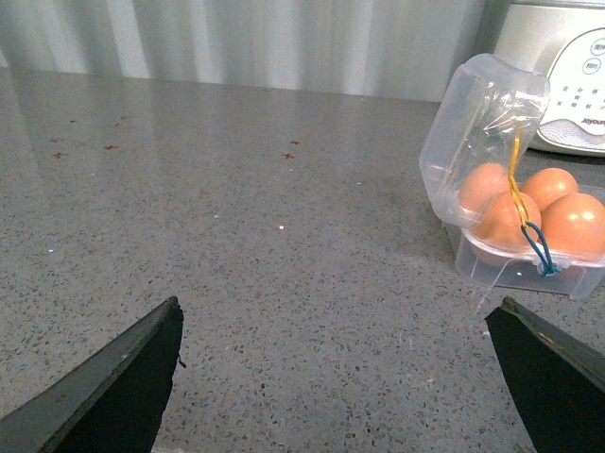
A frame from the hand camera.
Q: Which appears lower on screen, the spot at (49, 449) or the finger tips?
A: the spot at (49, 449)
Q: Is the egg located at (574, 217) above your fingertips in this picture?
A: yes
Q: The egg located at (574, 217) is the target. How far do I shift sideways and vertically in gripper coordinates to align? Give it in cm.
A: 16.9 cm to the right, 4.5 cm down
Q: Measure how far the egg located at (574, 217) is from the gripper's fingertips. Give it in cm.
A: 22.4 cm
